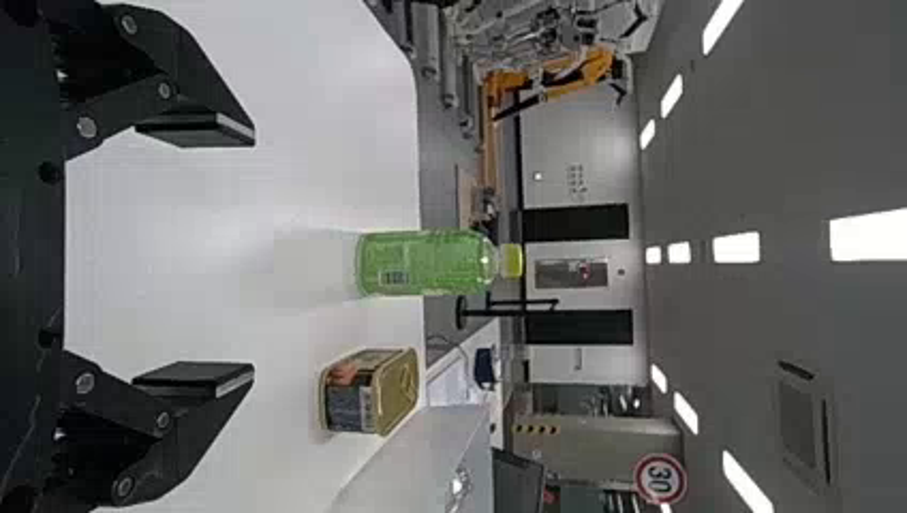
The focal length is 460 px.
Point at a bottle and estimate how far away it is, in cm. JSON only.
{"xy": [433, 261], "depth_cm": 41.2}
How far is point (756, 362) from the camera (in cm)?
429.9
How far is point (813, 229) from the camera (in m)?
3.314
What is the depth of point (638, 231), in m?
9.232
